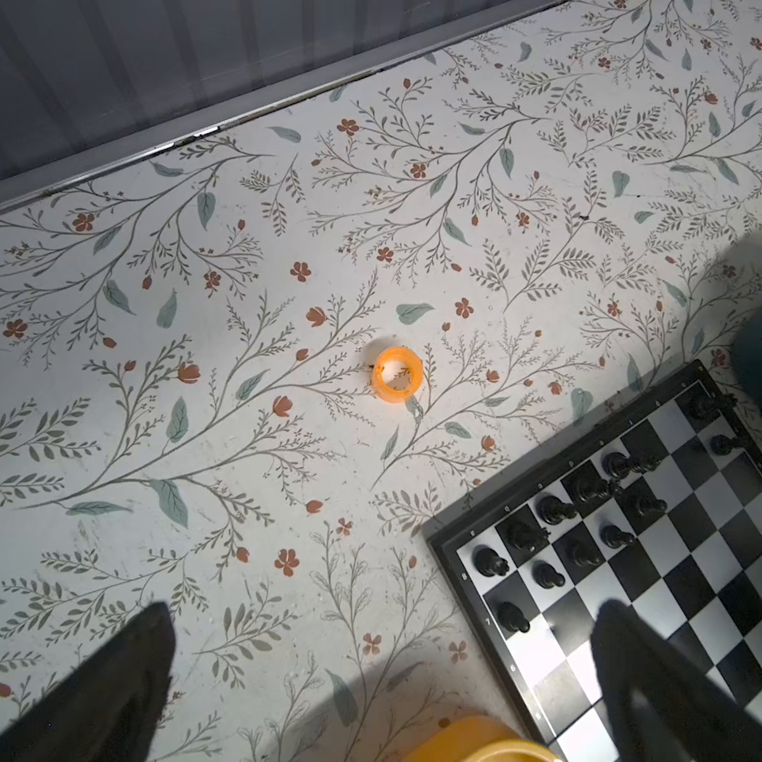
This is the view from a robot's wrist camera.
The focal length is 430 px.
### How far to go forward till I'm level with the black-and-silver checked chessboard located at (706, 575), in millimetres? No need to be exact. Tell me briefly.
Looks like 165 mm.

### gripper to the black-and-silver checked chessboard: go left or go right? Tell me briefly.
From what I can see, right.

